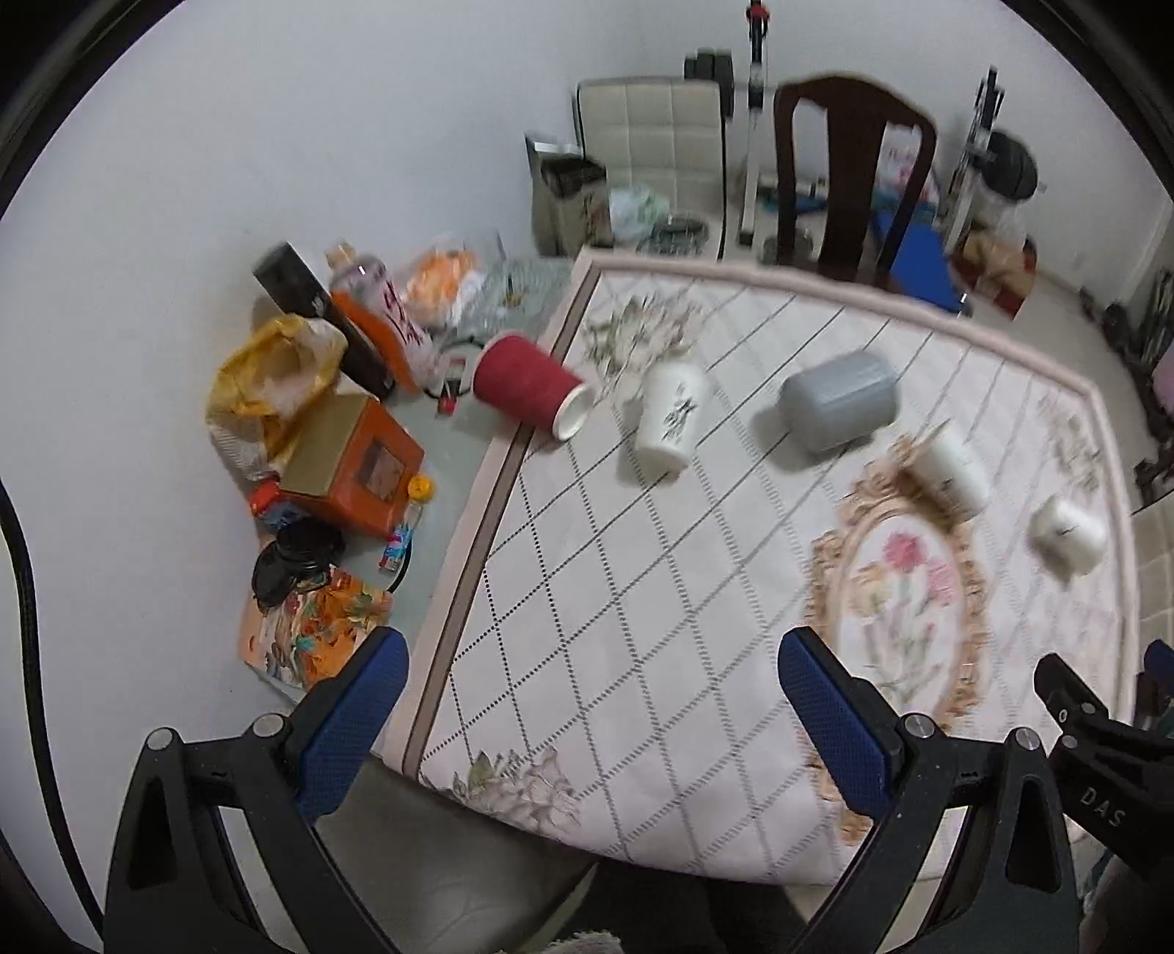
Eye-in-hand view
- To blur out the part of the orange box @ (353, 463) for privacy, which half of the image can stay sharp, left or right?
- right
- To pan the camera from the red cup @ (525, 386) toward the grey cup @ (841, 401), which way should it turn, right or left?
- right
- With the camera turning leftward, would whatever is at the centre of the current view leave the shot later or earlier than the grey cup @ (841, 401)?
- later
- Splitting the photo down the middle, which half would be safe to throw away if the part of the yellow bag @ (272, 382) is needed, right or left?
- right
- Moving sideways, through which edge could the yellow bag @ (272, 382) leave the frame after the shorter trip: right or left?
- left
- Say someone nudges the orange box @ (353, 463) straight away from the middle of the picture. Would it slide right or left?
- left
